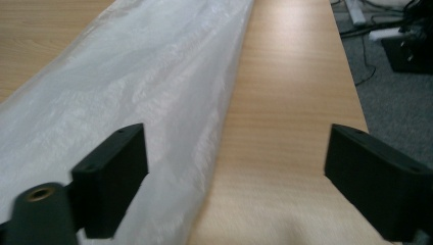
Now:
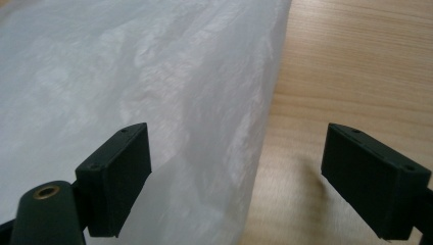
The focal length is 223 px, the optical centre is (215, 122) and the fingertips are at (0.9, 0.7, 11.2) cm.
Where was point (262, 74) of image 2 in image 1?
[217, 100]
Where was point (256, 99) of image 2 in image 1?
[213, 116]
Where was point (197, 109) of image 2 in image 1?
[175, 127]
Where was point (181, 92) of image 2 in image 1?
[165, 117]
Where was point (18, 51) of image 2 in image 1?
[50, 100]
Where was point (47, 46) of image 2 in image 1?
[71, 95]
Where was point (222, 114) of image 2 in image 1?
[191, 128]
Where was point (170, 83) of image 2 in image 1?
[156, 112]
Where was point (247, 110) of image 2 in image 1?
[207, 123]
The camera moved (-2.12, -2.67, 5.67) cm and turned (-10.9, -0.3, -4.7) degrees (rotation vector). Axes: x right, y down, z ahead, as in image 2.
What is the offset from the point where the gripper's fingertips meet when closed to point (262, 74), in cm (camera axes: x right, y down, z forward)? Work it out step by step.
Same point in image 1: (217, 100)
Lens distortion: small
Corrected for the turn = (217, 100) rotated by (10.9, 0.3, 4.7) degrees = (222, 56)
Parallax in x = 222 − 262 = -40 px
Pixels from centre = 222 − 215 = 7 px
Depth = (focal length × move right − pixels from centre × move ahead) ÷ parallax = (223 × (-2.12) − 7 × 5.67) ÷ (-40) = (-472.76 − 39.69) ÷ (-40) = -512.45 ÷ (-40) = 12.8 cm
Right of the camera = (x − centre x) × depth ÷ focal length = (262 − 215) × 12.8 ÷ 223 = 2.7 cm
Down from the camera = (y − centre y) × depth ÷ focal length = (74 − 122) × 12.8 ÷ 223 = -2.8 cm
From the fingertips = (right, down, depth) − fingertips = (2.7, -2.8, 12.8) − (0.9, 0.7, 11.2) = (1.8, -3.5, 1.6) cm
Is that point where the fingertips would close? no
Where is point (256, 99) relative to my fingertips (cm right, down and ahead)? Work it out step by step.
Same point in image 1: (213, 116)
Lens distortion: small
Corrected for the turn = (213, 116) rotated by (10.9, 0.3, 4.7) degrees = (216, 73)
Parallax in x = 216 − 256 = -40 px
Pixels from centre = 216 − 215 = 1 px
Depth = (focal length × move right − pixels from centre × move ahead) ÷ parallax = (223 × (-2.12) − 1 × 5.67) ÷ (-40) = (-472.76 − 5.67) ÷ (-40) = -478.43 ÷ (-40) = 12.0 cm
Right of the camera = (x − centre x) × depth ÷ focal length = (256 − 215) × 12.0 ÷ 223 = 2.2 cm
Down from the camera = (y − centre y) × depth ÷ focal length = (99 − 122) × 12.0 ÷ 223 = -1.2 cm
From the fingertips = (right, down, depth) − fingertips = (2.2, -1.2, 12.0) − (0.9, 0.7, 11.2) = (1.3, -1.9, 0.8) cm
Is that point where the fingertips would close? maybe
